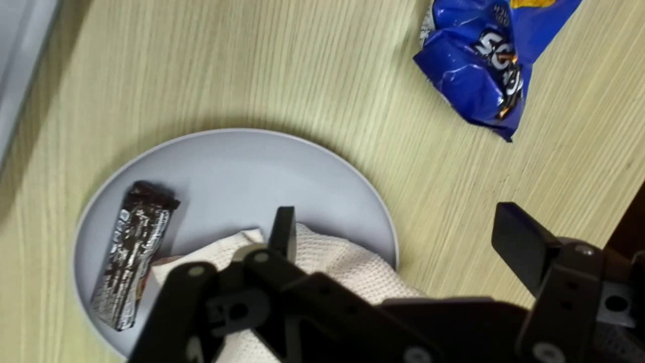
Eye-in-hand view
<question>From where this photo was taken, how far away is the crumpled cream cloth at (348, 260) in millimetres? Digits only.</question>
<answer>308</answer>
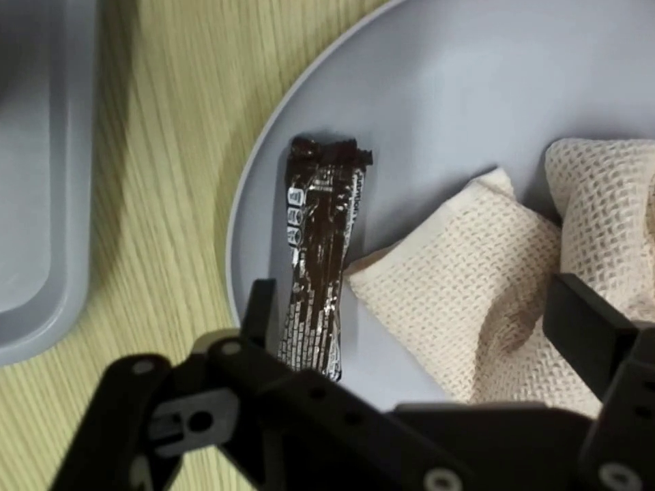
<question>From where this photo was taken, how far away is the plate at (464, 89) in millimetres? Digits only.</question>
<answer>219</answer>
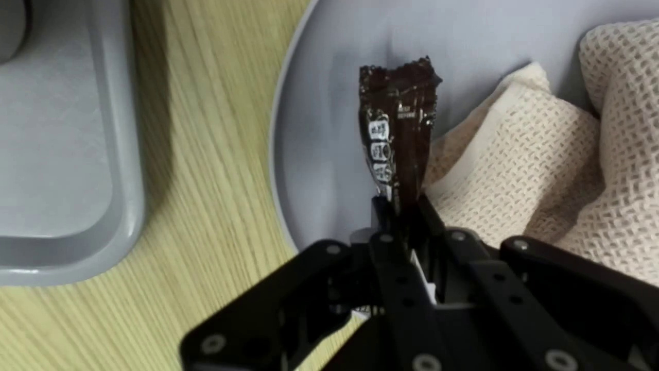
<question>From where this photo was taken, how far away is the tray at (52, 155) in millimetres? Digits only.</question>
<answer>176</answer>
